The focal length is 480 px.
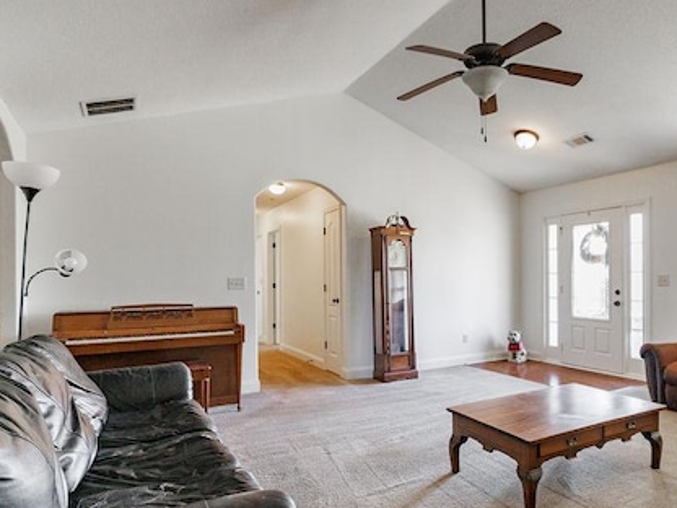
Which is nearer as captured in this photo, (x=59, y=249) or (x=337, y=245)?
(x=59, y=249)

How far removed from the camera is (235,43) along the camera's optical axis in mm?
3576

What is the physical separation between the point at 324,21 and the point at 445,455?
3.09m

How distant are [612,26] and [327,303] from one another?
171 inches

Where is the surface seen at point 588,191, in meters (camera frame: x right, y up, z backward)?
(3.13, 0.79, -5.70)

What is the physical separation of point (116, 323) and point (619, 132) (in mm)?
5003

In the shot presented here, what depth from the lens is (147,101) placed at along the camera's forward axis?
14.5ft

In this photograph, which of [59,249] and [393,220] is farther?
[393,220]

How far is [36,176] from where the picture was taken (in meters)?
3.35

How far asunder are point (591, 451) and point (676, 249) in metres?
2.98

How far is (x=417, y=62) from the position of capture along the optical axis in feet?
14.9

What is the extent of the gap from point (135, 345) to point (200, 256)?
3.72ft

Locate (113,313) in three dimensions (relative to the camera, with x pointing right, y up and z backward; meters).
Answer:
(-1.89, -0.52, -4.47)

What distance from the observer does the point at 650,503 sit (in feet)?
7.16

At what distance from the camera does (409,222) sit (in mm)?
5951

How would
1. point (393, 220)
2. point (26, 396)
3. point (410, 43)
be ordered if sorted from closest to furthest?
1. point (26, 396)
2. point (410, 43)
3. point (393, 220)

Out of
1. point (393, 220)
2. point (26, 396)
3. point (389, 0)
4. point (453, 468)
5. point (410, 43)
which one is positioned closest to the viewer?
point (26, 396)

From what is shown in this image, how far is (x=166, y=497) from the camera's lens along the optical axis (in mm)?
1729

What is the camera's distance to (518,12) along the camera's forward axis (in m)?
3.51

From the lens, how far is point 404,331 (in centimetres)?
555

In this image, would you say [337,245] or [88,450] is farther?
[337,245]

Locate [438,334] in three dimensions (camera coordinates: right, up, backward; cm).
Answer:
(131, -105, -611)

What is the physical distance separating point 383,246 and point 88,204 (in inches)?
112
